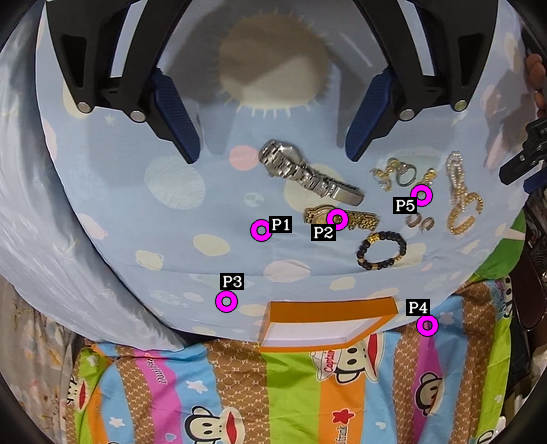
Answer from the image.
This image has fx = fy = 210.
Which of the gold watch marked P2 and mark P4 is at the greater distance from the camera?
mark P4
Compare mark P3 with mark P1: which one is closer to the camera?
mark P1
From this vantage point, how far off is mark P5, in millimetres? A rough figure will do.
157
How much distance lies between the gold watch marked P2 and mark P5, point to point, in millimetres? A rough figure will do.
85
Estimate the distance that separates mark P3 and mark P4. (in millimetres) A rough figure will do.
681
